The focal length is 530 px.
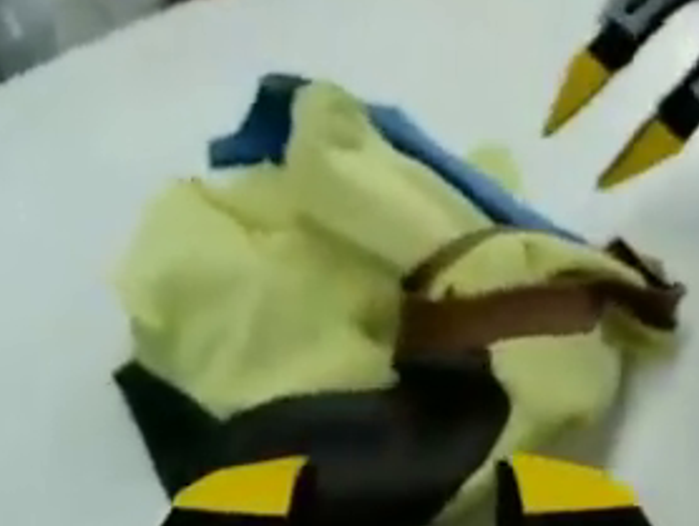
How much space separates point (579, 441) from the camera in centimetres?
15.3

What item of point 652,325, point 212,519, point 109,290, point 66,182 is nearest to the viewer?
point 212,519

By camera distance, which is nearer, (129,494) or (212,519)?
(212,519)

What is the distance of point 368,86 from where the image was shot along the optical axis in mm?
386

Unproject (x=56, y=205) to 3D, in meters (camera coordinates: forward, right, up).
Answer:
(0.355, -0.220, 0.039)

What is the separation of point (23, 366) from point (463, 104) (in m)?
0.303

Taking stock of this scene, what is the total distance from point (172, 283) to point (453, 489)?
107 millimetres

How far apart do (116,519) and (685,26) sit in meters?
0.547

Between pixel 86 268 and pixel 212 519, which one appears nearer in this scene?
pixel 212 519

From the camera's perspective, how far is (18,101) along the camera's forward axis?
658mm

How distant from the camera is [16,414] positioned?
0.686 ft

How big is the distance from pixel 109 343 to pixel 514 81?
0.304 metres

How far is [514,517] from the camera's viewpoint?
0.085 meters

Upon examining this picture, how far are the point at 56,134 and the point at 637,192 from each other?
1.702 feet

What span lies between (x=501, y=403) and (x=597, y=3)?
0.488 metres

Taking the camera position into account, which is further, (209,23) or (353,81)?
(209,23)

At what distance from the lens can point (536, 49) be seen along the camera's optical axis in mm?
385

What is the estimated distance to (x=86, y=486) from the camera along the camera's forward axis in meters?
0.175

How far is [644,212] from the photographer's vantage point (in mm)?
221

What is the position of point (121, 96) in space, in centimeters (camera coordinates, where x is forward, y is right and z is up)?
(51.7, -24.7, 17.2)

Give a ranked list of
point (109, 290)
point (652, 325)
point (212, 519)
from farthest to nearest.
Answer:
1. point (109, 290)
2. point (652, 325)
3. point (212, 519)

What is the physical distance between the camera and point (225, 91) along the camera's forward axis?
0.444 m

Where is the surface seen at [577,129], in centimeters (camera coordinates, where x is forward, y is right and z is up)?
(28.4, 13.2, 7.7)
